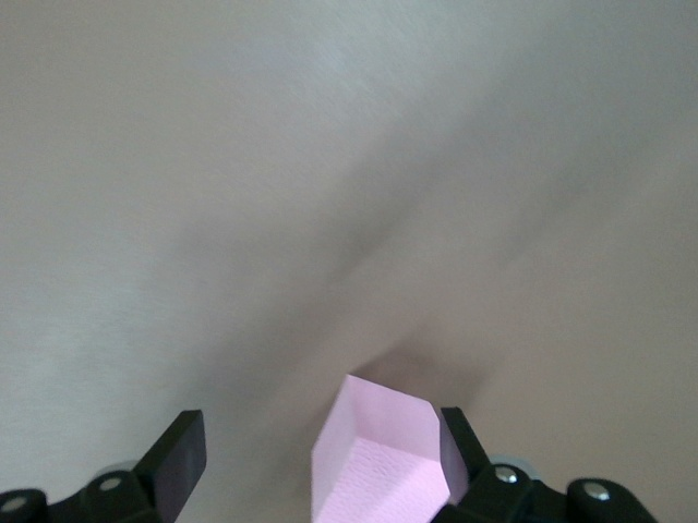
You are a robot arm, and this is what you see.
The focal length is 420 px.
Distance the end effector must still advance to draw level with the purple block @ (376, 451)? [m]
about 0.036 m

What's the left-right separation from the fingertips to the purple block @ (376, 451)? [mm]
right: 23 mm

